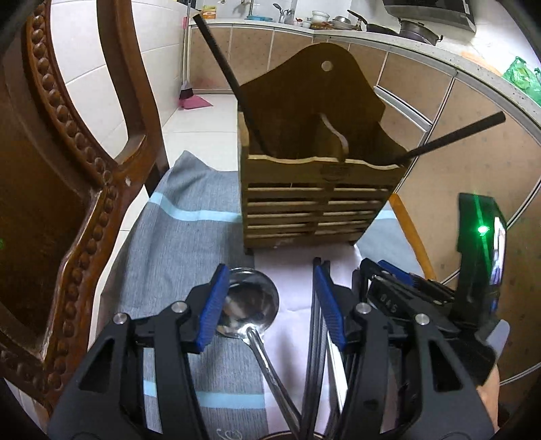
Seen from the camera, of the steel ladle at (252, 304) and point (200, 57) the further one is point (200, 57).
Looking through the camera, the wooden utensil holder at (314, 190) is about 0.159 m away.
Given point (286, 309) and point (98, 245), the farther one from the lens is point (286, 309).
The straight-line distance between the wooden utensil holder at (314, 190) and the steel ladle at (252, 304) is 0.105 m.
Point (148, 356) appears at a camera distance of 0.134 m.
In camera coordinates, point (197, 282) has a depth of 0.194 m.
